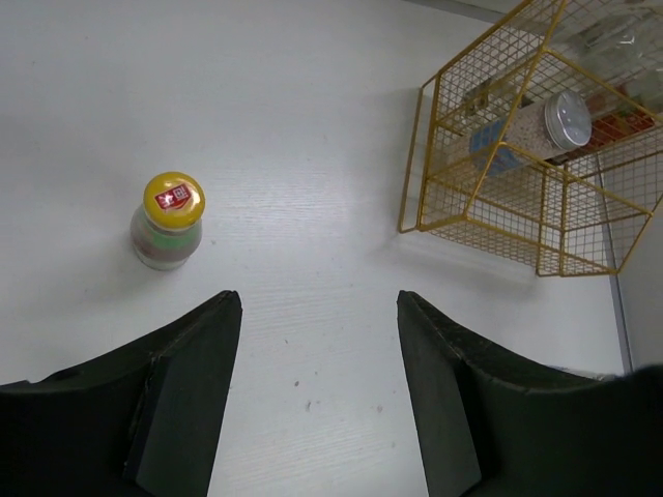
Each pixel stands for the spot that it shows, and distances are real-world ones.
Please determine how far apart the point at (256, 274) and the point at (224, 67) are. roughly 23.1 cm
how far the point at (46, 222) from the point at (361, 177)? roughly 32.9 cm
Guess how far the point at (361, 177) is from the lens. roughly 50.0 cm
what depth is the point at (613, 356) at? roughly 66.1 cm
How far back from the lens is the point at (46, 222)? roughly 35.7 cm
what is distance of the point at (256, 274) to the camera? roughly 43.1 cm
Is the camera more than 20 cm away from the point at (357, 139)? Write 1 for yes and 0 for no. 1
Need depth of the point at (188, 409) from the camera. roughly 9.8 cm
